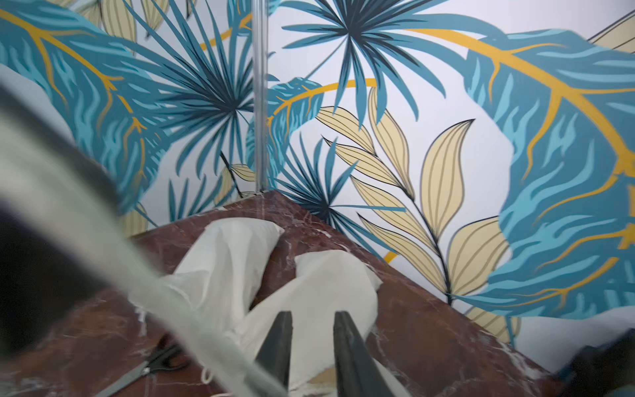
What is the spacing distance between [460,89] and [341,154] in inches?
10.82

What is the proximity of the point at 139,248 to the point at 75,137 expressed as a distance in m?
0.25

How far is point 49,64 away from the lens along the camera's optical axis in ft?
1.33

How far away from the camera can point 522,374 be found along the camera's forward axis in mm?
367

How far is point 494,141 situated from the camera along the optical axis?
37.1cm

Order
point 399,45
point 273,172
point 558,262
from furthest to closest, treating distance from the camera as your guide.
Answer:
point 273,172 → point 399,45 → point 558,262

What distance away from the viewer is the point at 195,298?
0.28 m

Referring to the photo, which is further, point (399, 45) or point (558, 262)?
point (399, 45)

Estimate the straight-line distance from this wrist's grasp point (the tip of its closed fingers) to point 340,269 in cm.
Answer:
30.1

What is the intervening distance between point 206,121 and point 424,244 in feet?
2.11

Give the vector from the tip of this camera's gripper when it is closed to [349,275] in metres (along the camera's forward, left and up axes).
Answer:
(0.285, -0.062, -0.078)

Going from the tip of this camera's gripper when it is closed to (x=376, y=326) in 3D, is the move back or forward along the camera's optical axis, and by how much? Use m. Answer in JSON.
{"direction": "forward", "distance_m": 0.318}

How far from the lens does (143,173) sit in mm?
574

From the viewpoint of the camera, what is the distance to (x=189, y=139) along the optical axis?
24.66 inches

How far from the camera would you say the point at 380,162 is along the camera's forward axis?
0.51 metres

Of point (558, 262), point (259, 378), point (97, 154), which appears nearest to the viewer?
point (259, 378)

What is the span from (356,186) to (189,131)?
18.84 inches

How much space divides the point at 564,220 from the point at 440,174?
18.1 cm

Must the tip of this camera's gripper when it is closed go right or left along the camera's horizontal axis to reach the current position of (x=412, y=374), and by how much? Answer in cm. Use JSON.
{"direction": "right", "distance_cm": 15.8}

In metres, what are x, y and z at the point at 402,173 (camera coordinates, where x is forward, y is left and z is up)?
(0.486, -0.198, 0.044)

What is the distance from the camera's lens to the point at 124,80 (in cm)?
48.5

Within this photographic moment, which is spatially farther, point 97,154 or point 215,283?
point 97,154

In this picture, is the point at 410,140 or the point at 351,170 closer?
the point at 410,140

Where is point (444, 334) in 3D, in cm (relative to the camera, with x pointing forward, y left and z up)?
(41.2, -24.5, -24.1)

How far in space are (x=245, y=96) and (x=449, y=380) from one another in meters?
0.79

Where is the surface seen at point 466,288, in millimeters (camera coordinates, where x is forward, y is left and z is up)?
(451, -313, -177)

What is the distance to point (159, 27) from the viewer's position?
0.49 metres
